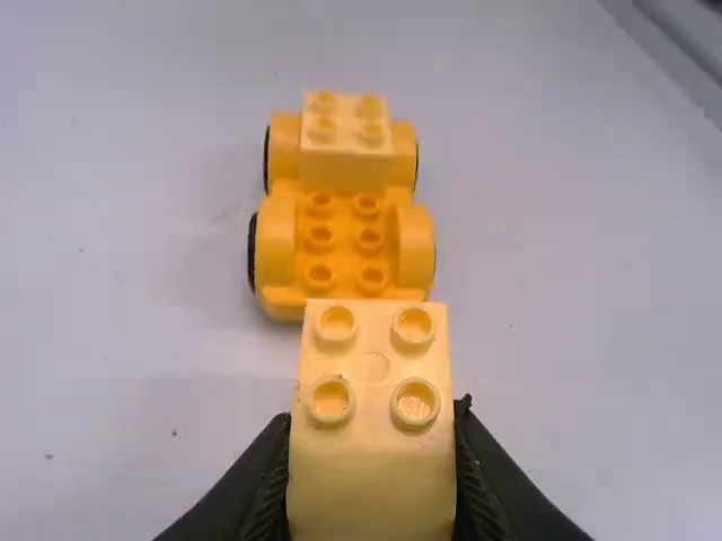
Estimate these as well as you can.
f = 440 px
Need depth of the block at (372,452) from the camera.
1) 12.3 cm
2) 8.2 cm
2)
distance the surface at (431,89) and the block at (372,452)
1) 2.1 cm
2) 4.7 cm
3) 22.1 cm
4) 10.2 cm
3)
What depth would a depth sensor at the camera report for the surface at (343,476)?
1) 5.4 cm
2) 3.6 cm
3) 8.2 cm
3)
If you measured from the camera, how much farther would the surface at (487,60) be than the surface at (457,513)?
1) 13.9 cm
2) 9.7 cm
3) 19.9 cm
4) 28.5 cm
3)
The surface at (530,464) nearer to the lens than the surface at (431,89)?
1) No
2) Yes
2)
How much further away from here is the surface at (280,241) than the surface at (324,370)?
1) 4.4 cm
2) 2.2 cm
1)
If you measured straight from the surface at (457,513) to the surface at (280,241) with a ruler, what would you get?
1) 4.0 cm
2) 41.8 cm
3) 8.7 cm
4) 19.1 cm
3)
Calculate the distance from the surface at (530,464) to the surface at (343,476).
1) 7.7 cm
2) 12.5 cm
1)
